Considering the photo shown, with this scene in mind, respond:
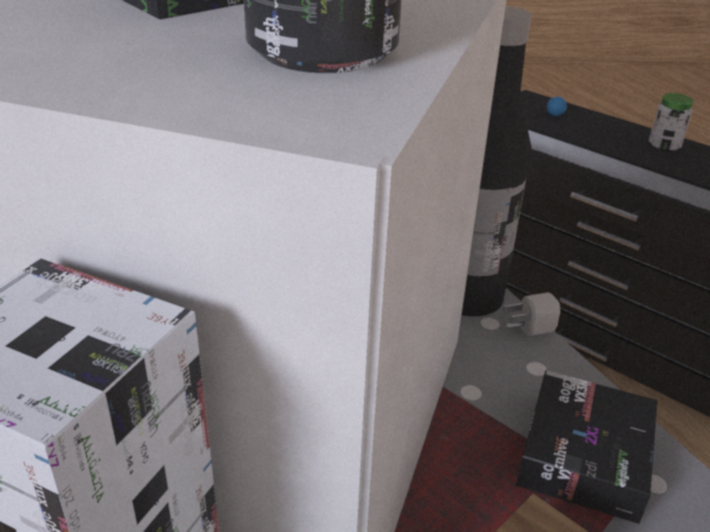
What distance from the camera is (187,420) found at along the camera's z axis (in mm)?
283

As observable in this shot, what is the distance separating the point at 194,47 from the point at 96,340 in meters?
0.135

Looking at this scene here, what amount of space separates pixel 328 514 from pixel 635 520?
0.699ft

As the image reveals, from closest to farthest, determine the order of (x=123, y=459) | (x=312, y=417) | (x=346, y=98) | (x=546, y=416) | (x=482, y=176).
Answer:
(x=123, y=459) < (x=346, y=98) < (x=312, y=417) < (x=546, y=416) < (x=482, y=176)

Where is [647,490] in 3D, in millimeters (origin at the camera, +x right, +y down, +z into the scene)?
(167, 128, 430)

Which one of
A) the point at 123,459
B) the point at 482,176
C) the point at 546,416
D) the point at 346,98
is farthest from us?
the point at 482,176

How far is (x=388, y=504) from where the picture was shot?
0.385 m

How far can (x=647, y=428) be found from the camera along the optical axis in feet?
1.543

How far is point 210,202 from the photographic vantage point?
0.257 meters

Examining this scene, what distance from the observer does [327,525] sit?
33.5cm

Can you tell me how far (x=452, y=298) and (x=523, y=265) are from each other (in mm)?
1344

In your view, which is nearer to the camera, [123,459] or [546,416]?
[123,459]

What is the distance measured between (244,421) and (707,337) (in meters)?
1.453

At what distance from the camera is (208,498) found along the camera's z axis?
1.042 ft

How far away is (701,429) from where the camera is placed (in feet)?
5.255

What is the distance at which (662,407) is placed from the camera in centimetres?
165.3

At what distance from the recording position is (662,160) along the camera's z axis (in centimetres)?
151.5

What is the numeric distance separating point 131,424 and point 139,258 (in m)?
0.065

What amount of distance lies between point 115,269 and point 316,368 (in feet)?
0.282

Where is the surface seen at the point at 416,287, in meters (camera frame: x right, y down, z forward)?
(0.027, 0.010, 0.330)

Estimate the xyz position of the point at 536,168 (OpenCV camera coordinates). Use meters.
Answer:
(0.375, -0.203, 1.559)

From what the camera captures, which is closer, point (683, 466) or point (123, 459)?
point (123, 459)

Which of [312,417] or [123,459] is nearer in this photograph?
[123,459]
